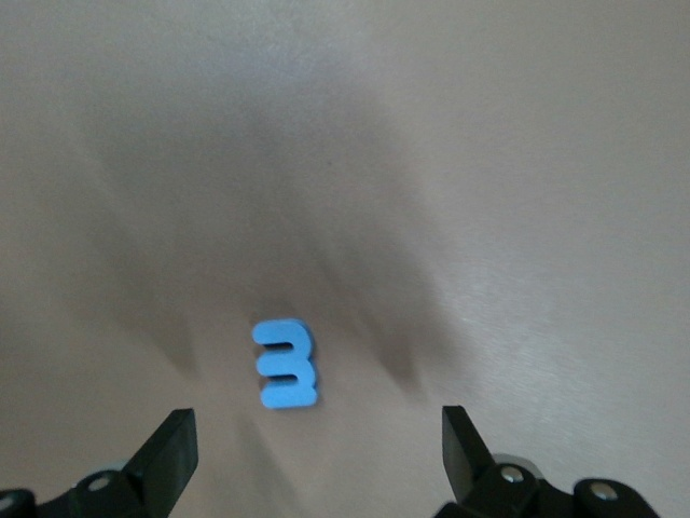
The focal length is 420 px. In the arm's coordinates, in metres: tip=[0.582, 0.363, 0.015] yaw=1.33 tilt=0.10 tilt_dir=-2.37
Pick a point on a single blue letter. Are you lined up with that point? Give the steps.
Single blue letter: at (287, 363)
Going straight down, the gripper lands at: (325, 394)
Offset right in the picture ≈ -0.015 m
Offset up in the picture ≈ 0.016 m
Picture right, in the arm's axes = (cos(yaw), sin(yaw)) = (cos(1.33), sin(1.33)) = (0.238, 0.971)
Picture up, in the arm's axes = (-sin(yaw), cos(yaw)) = (-0.971, 0.238)
Move = offset right × picture right + offset up × picture up = -0.015 × (0.238, 0.971) + 0.016 × (-0.971, 0.238) = (-0.019, -0.011) m
Goal = tip + move = (0.582, 0.363) + (-0.019, -0.011) = (0.563, 0.352) m
Length of the move = √((-0.019)² + (-0.011)²) = 0.022 m
Lined up (within 0.02 m)? 0.022 ≥ 0.02, so no
